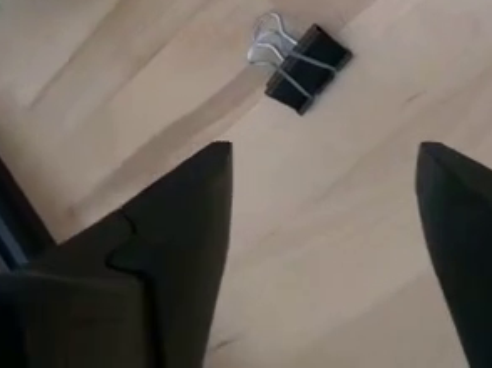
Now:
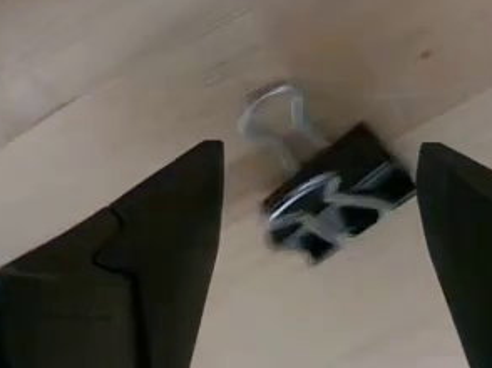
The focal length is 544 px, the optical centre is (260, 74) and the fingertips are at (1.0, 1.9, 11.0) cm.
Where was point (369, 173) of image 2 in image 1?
[324, 51]
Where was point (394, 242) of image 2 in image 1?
[350, 96]
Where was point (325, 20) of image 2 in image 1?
out of view
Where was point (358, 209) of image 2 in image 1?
[322, 72]
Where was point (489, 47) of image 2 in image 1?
out of view
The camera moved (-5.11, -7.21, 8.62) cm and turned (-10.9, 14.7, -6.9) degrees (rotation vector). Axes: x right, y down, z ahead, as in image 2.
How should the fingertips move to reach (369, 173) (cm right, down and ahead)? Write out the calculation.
Same point in image 1: (324, 51)
Lens distortion: small
Corrected for the turn = (324, 51) rotated by (10.9, -14.7, 6.9) degrees = (192, -56)
Parallax in y = -56 - 173 = -229 px
Pixels from centre = -56 - 74 = -130 px
Depth = (focal length · move down - pixels from centre · move ahead) / parallax = (544 · (-7.21) - (-130) · 8.62) / (-229) = (-3922.24 - (-1120.6)) / (-229) = -2801.64 / (-229) = 12.2 cm
Right of the camera = (x - centre x) · depth / focal length = (369 - 260) · 12.2 / 544 = 2.4 cm
Down from the camera = (y - centre y) · depth / focal length = (173 - 74) · 12.2 / 544 = 2.2 cm
From the fingertips = (right, down, depth) - fingertips = (2.4, 2.2, 12.2) - (1.0, 1.9, 11.0) = (1.4, 0.3, 1.2) cm
Between the fingers? maybe
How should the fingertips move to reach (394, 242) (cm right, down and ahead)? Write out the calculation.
Same point in image 1: (350, 96)
Lens distortion: small
Corrected for the turn = (350, 96) rotated by (10.9, -14.7, 6.9) degrees = (213, -6)
Parallax in y = -6 - 242 = -248 px
Pixels from centre = -6 - 74 = -80 px
Depth = (focal length · move down - pixels from centre · move ahead) / parallax = (544 · (-7.21) - (-80) · 8.62) / (-248) = (-3922.24 - (-689.6)) / (-248) = -3232.64 / (-248) = 13.0 cm
Right of the camera = (x - centre x) · depth / focal length = (394 - 260) · 13.0 / 544 = 3.2 cm
Down from the camera = (y - centre y) · depth / focal length = (242 - 74) · 13.0 / 544 = 4.0 cm
From the fingertips = (right, down, depth) - fingertips = (3.2, 4.0, 13.0) - (1.0, 1.9, 11.0) = (2.2, 2.1, 2.0) cm
Between the fingers? no
